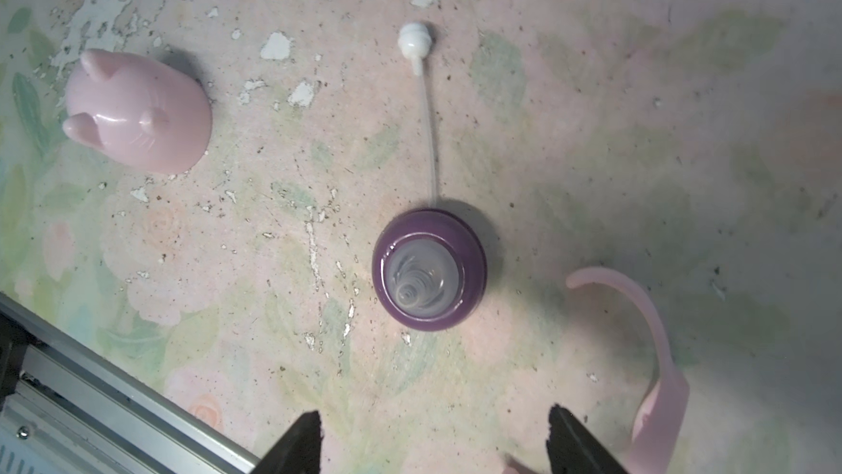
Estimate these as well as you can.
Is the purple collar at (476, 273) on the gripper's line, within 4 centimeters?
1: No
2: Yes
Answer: 2
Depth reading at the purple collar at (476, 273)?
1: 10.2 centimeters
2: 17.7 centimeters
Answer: 2
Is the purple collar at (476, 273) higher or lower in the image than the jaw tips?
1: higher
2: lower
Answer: 1
